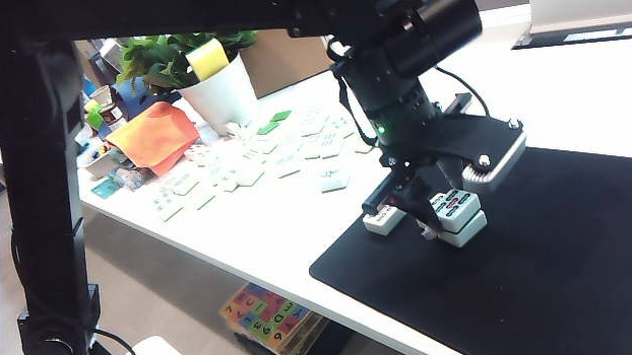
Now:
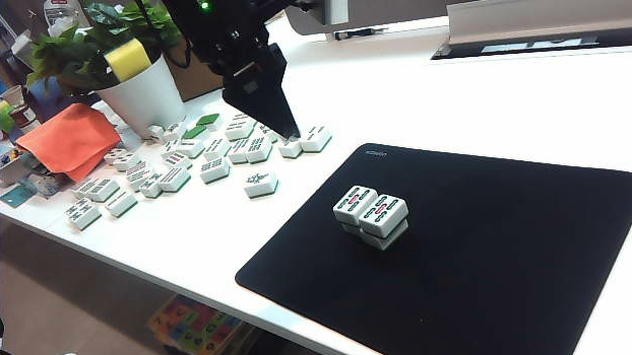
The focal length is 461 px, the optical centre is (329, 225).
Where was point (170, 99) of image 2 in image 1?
[245, 97]
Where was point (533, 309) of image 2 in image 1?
[625, 313]
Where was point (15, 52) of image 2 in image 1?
[103, 54]
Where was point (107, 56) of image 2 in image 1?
[188, 56]
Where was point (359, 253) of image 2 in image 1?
[433, 249]
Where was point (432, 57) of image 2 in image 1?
[512, 47]
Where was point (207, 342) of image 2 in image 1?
[275, 332]
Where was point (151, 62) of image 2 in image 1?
[229, 61]
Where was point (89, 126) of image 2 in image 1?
[171, 123]
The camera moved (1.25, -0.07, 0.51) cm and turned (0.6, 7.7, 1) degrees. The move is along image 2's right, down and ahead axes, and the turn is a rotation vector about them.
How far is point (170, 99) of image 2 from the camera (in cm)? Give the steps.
In image 1: (245, 97)
Lens distortion: small
Without the rotation = (245, 97) rotated by (-0.6, -7.7, -1) degrees = (177, 100)
Parallax in x = 177 − 170 = 7 px, too small to triangulate
Depth by eye ≈ 95.7 cm
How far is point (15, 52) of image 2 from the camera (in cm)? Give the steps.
In image 1: (103, 54)
Lens distortion: small
Without the rotation = (103, 54) rotated by (-0.6, -7.7, -1) degrees = (18, 51)
Parallax in x = 18 − 15 = 3 px, too small to triangulate
Depth by eye ≈ 147.7 cm
